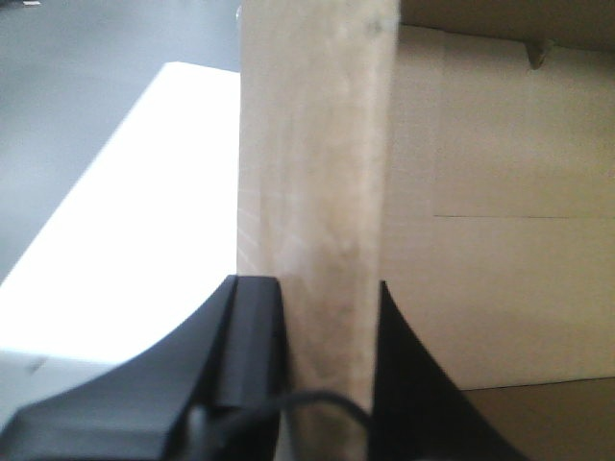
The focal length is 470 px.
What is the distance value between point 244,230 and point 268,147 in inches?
4.35

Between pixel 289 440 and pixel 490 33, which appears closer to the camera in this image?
pixel 289 440

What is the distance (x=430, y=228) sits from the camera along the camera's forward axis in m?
0.344

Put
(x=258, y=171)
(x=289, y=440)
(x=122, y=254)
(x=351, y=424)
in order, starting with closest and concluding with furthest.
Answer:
(x=351, y=424), (x=289, y=440), (x=258, y=171), (x=122, y=254)

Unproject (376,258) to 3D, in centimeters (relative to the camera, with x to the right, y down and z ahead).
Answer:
(1.1, 0.7, 6.8)

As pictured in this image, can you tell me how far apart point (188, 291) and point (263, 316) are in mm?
493

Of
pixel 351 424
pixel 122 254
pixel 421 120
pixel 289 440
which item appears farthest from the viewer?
pixel 122 254

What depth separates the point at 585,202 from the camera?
37.7 cm

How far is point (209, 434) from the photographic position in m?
0.065

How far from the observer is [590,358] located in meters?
0.383

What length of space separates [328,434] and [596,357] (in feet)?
1.318

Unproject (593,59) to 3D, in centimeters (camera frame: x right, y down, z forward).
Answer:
(23.7, -11.9, 37.8)

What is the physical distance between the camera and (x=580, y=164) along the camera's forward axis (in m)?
0.376

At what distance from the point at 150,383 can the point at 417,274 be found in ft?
0.979

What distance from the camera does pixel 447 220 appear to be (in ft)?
1.130

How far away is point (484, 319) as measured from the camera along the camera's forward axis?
0.349 m

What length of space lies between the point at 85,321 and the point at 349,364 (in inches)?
20.55

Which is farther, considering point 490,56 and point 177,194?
point 177,194

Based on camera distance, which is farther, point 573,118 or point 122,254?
point 122,254

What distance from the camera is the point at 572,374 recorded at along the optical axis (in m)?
0.377

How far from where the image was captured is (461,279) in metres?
0.344

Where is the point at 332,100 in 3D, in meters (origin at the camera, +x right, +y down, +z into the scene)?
(0.006, -0.018, 0.079)

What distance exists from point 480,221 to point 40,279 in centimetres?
46.5
